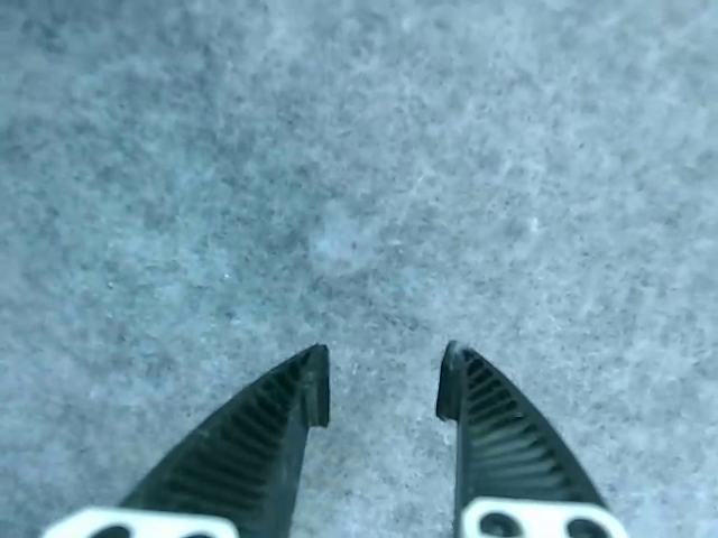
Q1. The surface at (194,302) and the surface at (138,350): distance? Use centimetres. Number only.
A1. 2.0

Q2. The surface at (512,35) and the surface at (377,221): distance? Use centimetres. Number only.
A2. 5.7

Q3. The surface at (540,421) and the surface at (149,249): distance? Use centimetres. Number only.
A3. 10.1

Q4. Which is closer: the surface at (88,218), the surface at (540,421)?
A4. surface at (540,421)

